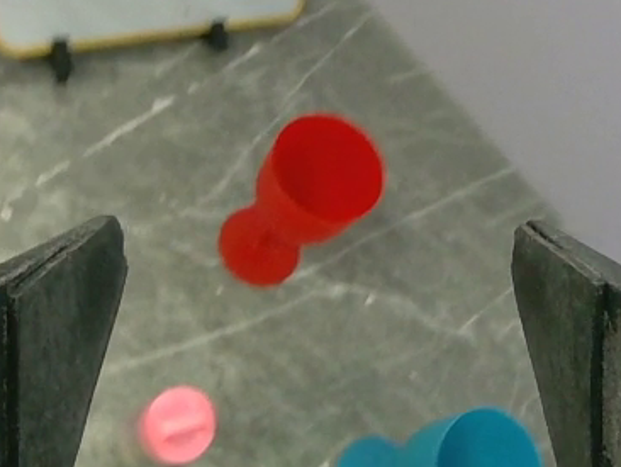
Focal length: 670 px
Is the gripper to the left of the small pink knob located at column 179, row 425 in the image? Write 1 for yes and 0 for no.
0
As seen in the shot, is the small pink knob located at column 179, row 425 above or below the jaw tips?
Below.
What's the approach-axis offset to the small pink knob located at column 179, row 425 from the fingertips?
Approximately 38 millimetres.
